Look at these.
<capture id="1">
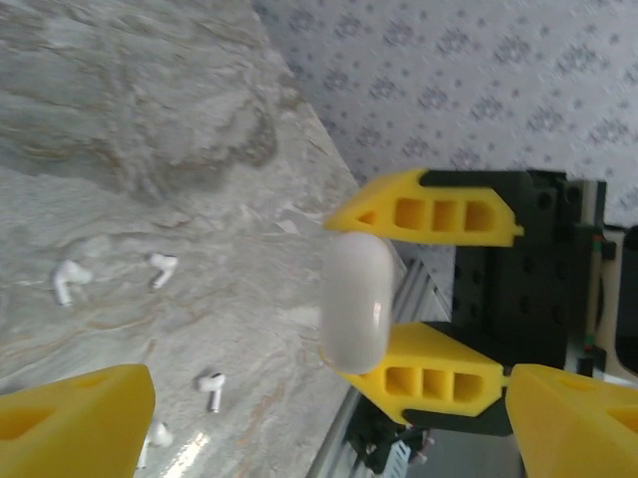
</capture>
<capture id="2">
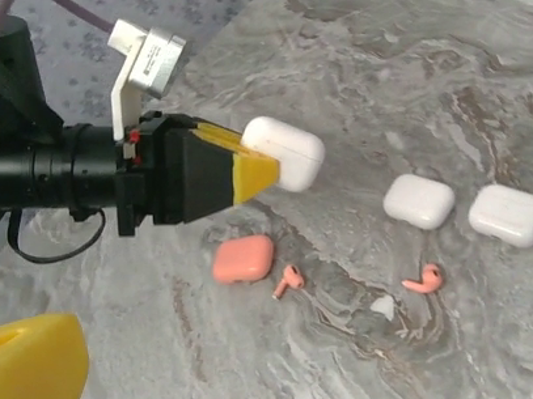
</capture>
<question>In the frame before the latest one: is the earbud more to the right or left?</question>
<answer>left</answer>
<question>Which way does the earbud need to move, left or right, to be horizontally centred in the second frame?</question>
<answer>left</answer>
